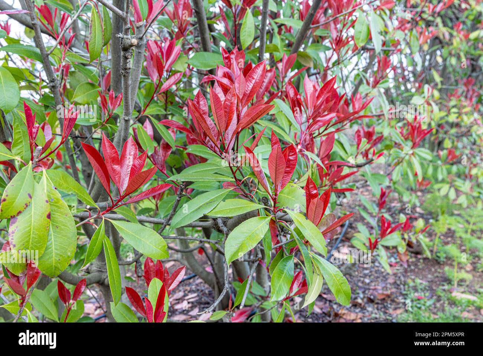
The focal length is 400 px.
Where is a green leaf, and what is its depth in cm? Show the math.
Pixel: (58, 235)
Edge pixels: (47, 175), (57, 275)
Size in pixels = √((57 - 47)² + (275 - 175)²) = 100 px
Actual size ≈ 12.4 cm
Distance from the camera = focal length · actual size / size in pixels = 400 · 12.4 / 100 = 49.6 cm
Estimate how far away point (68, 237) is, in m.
0.503
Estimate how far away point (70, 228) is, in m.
0.507
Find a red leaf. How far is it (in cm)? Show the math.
Pixel: (111, 160)
Edge pixels: (103, 132), (120, 188)
Size in pixels = √((120 - 103)² + (188 - 132)²) = 59 px
Actual size ≈ 8.0 cm
Distance from the camera = focal length · actual size / size in pixels = 400 · 8.0 / 59 = 54.2 cm
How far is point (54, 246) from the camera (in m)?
0.498
